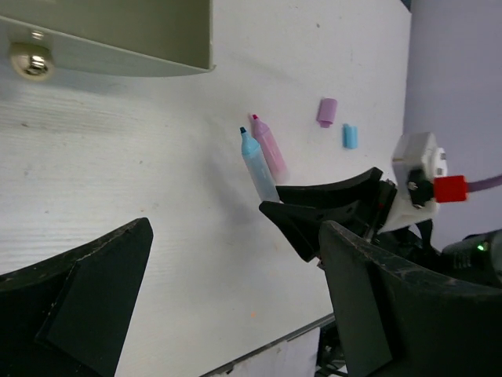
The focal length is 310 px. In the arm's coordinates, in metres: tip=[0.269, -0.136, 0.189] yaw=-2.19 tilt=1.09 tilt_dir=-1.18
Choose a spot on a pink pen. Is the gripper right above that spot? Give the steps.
Pink pen: at (262, 133)
Where the gripper would land: (100, 205)
Offset right in the image: about 0.191 m
Offset up in the image: about 0.083 m
Image right, in the arm's axes = (cos(yaw), sin(yaw)) = (cos(-2.19), sin(-2.19)) = (-0.580, -0.814)
Image up, in the arm's axes = (-sin(yaw), cos(yaw)) = (0.814, -0.580)
Move = offset right * image right + offset up * image up = 0.191 * (-0.580, -0.814) + 0.083 * (0.814, -0.580) = (-0.043, -0.204) m
Goal = tip + move = (0.269, -0.136) + (-0.043, -0.204) = (0.226, -0.340) m
Distance to move = sqrt((-0.043)^2 + (-0.204)^2) = 0.208 m
Lined up (within 0.02 m)? 0.208 >= 0.02, so no
